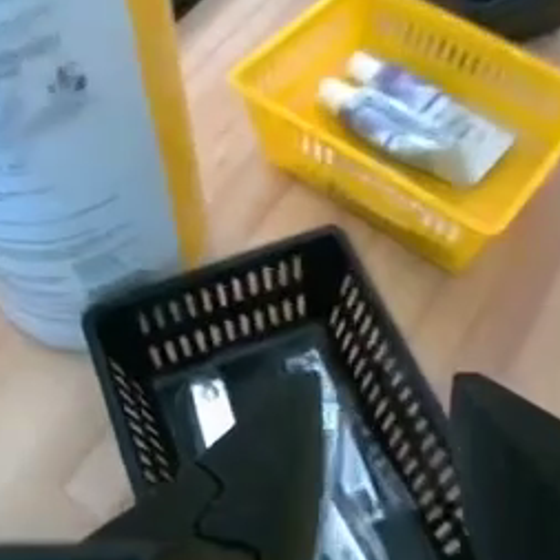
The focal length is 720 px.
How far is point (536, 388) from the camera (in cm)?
32.5
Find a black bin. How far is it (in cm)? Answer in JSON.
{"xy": [286, 293], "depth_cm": 31.7}
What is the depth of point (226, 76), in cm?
42.7
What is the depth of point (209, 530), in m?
0.06
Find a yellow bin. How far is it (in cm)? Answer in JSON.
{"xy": [370, 16], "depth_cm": 39.9}
